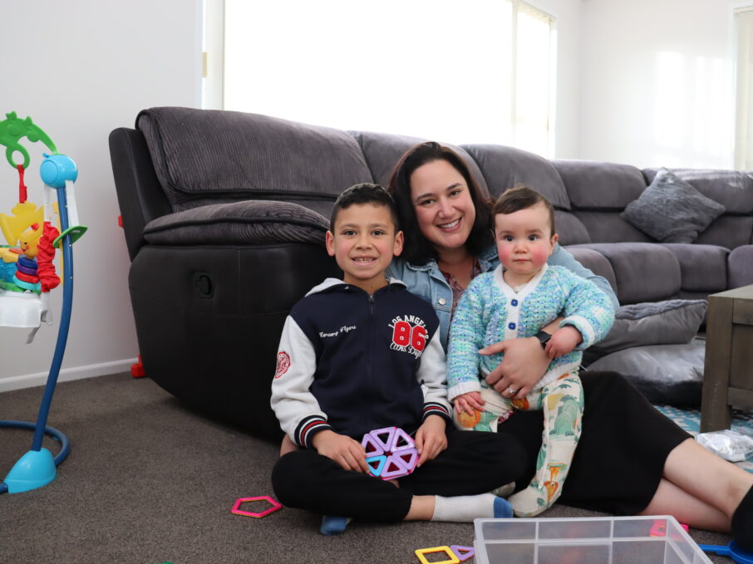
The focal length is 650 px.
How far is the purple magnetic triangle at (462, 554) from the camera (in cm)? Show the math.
Edges: (449, 548), (474, 550)
Actual size ~ 4.0 cm
Size in pixels = sqrt((474 - 449)**2 + (550 - 548)**2) = 25 px
Distance from the camera = focal length * actual size / size in pixels = 650 * 4.0 / 25 = 104.0 cm
